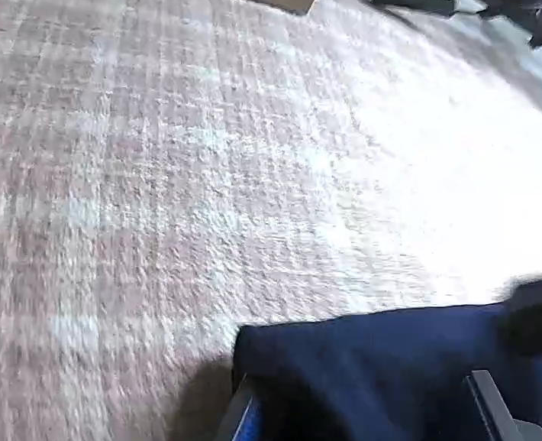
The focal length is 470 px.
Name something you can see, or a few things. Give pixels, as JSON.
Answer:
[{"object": "checked bedcover", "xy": [69, 161]}]

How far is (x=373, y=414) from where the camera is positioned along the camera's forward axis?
108 mm

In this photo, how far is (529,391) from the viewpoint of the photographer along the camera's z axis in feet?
0.427

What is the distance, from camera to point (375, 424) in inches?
4.19

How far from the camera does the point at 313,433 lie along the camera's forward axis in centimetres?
10.7

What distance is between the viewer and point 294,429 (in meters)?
0.111

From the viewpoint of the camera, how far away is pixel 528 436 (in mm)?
78

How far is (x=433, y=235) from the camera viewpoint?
10.59 inches

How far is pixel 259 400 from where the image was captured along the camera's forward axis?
110 millimetres
